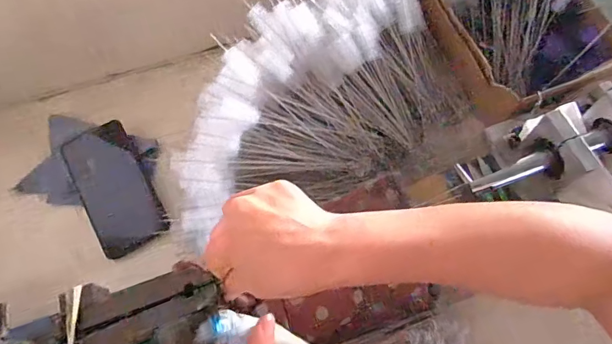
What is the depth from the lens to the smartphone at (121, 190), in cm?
51.4
